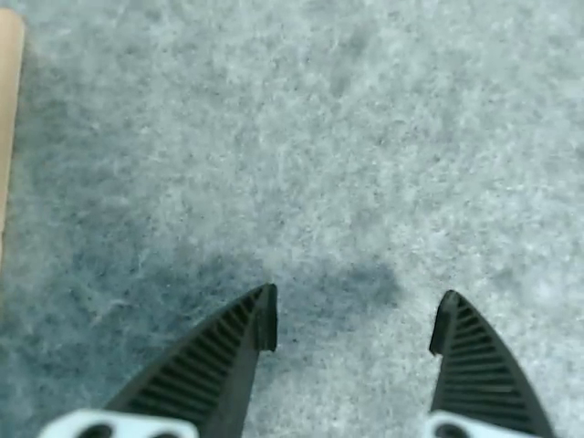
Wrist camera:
(1) What depth does the camera see the point at (393, 248) at? (Unit: mm) Number only.
Solution: 147
(2) Give me the range from the camera to the point at (391, 177). (Unit: mm) Number only.
Solution: 152
(3) How much further from the lens than the point at (14, 296) is the point at (526, 67)? (Unit: mm) Number only.
Solution: 22
(4) At what distance from the camera does the point at (568, 190) appear? (Unit: mm) Number only.
Solution: 152
